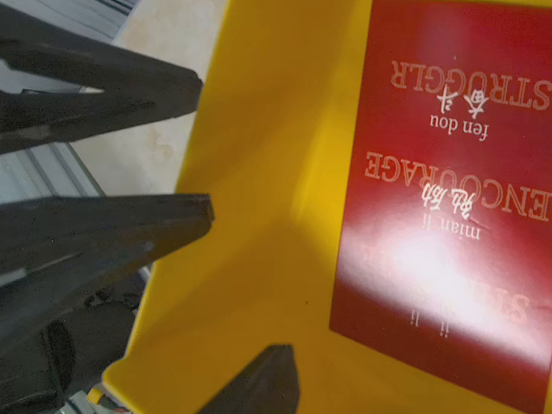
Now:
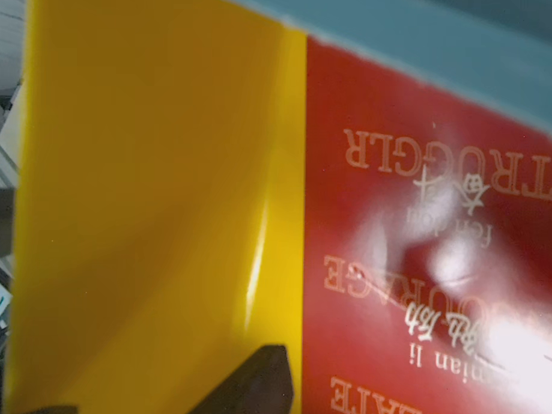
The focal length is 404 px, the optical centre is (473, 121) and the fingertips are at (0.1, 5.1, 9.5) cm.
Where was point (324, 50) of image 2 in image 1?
[384, 5]
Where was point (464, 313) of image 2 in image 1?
[464, 188]
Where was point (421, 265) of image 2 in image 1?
[437, 155]
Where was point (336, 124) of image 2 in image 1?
[387, 57]
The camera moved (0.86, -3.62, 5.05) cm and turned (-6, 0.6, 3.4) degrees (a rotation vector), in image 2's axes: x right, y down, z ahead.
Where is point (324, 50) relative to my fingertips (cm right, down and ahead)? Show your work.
In image 1: (384, 5)
Lens distortion: small, but non-square pixels can throw off triangulation
Depth ≈ 10.2 cm
Right of the camera = (x − centre x) × depth / focal length = (324 − 473) × 10.2 / 404 = -3.8 cm
Down from the camera = (y − centre y) × depth / focal length = (50 − 121) × 10.2 / 404 = -1.8 cm
From the fingertips = (right, down, depth) − fingertips = (-3.8, -1.8, 10.2) − (0.1, 5.1, 9.5) = (-3.9, -6.9, 0.7) cm
Between the fingers? no
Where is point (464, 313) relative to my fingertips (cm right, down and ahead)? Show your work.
In image 1: (464, 188)
Lens distortion: small
With the camera's turn undone = (464, 188) rotated by (6, -0.6, -3.4) degrees = (463, 146)
Disparity in y = 146 − 313 = -167 px
Pixels from centre = 146 − 121 = 25 px
Depth = (focal length × move down − pixels from centre × move ahead) / disparity = (404 × (-3.62) − 25 × 5.05) / (-167) = (-1462.48 − 126.25) / (-167) = -1588.73 / (-167) = 9.5 cm
Right of the camera ≈ -0.2 cm
Down from the camera ≈ 4.2 cm
From the fingertips = (right, down, depth) − fingertips = (-0.2, 4.2, 9.5) − (0.1, 5.1, 9.5) = (-0.3, -0.9, 0.0) cm
Between the fingers? yes
